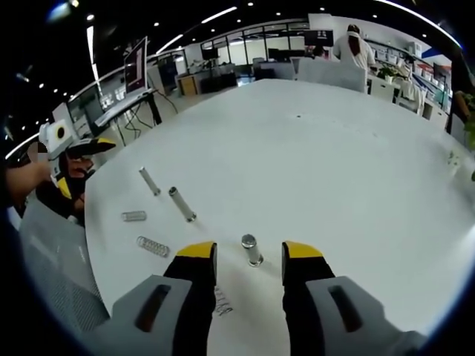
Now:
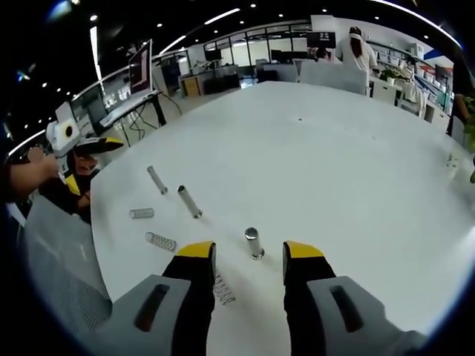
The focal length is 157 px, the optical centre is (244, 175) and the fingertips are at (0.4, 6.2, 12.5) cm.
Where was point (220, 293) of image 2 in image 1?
[218, 302]
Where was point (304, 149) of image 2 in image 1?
[303, 147]
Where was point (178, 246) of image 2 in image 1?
[172, 251]
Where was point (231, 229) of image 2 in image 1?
[227, 232]
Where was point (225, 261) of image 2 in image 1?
[221, 269]
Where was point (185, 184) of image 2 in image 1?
[176, 185]
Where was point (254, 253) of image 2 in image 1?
[253, 260]
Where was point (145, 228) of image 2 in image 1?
[137, 232]
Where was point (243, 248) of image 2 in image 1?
[240, 254]
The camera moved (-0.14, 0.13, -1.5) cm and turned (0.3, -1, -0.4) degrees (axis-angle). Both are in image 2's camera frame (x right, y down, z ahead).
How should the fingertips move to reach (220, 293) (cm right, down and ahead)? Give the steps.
Match in image 1: (218, 302)
Lens distortion: too large to triangulate
Estimated depth: about 13.4 cm
Right of the camera: about -2.6 cm
Down from the camera: about 12.9 cm
Offset = (right, down, depth) - fingertips = (-2.6, 12.9, 13.4) - (0.4, 6.2, 12.5) = (-3.0, 6.7, 0.9) cm
Would the fingertips close on that exact spot? no
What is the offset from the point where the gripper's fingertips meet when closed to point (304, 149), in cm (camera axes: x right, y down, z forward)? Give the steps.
Match in image 1: (303, 147)
Lens distortion: small
Without the rotation = (303, 147) rotated by (-0.3, 1, 0.4) degrees = (306, 148)
Shift in x = 306 - 304 = 2 px, too small to triangulate
Estimated depth: about 30.3 cm
Right of the camera: about 12.4 cm
Down from the camera: about -5.4 cm
Offset = (right, down, depth) - fingertips = (12.4, -5.4, 30.3) - (0.4, 6.2, 12.5) = (12.0, -11.6, 17.8) cm
Would the fingertips close on that exact spot? no
